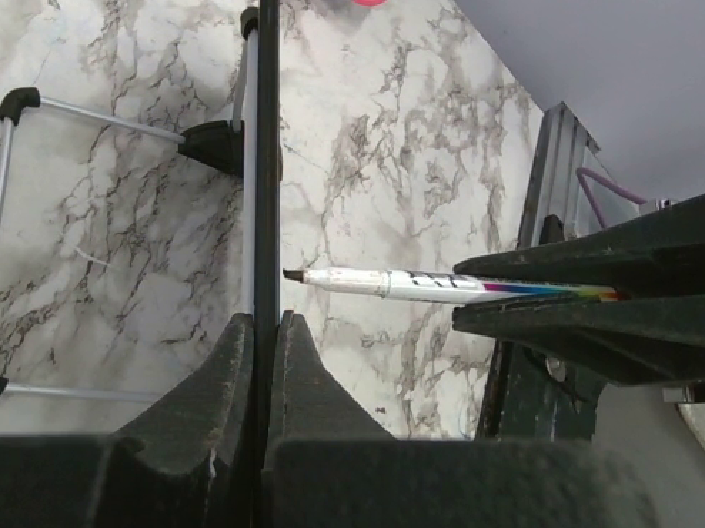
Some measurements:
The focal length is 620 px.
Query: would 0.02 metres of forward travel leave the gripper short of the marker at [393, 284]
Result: Yes.
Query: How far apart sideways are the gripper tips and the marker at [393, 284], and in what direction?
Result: Right by 4 centimetres.
